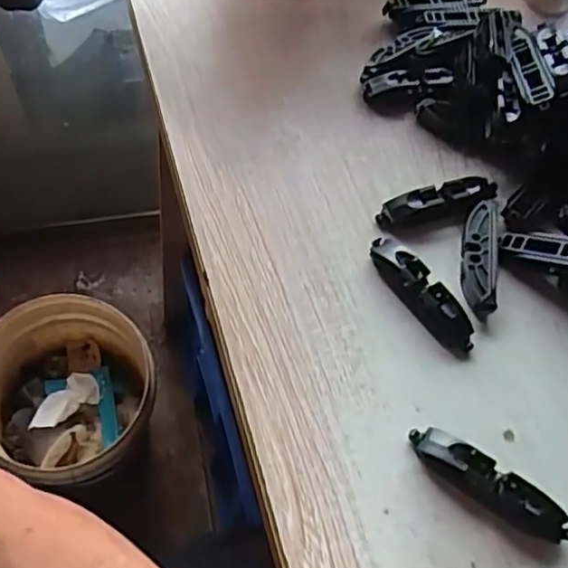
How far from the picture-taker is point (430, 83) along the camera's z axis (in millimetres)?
488

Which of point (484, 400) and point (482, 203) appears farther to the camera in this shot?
point (482, 203)

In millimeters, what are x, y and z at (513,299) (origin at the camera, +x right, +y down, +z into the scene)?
(138, 8, 425)

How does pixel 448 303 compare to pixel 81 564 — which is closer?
pixel 81 564

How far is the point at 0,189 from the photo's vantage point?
132.2 cm

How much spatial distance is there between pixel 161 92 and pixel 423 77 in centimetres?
19.5

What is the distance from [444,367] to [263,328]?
4.20 inches

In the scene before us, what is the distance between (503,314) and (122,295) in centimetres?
90.7

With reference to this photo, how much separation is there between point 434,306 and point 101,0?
82.6 centimetres

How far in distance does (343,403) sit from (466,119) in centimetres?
21.9

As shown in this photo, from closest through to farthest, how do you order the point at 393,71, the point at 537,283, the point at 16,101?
the point at 537,283, the point at 393,71, the point at 16,101

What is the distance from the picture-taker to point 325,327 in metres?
0.399

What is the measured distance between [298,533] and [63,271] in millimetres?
1002

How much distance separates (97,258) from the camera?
123.3cm

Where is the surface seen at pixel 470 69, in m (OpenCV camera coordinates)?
(0.129, -0.154, 0.471)

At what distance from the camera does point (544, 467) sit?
379mm

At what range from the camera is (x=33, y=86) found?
99.9cm

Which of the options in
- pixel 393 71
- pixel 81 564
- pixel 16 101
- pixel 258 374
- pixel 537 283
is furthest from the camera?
pixel 16 101

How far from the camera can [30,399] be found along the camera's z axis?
99.0 centimetres

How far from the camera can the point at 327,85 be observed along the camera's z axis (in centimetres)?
50.2

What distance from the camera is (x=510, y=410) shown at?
0.391m

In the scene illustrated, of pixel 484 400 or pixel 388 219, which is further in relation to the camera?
pixel 388 219

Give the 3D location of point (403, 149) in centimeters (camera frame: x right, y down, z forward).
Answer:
(8.4, -9.8, 47.7)
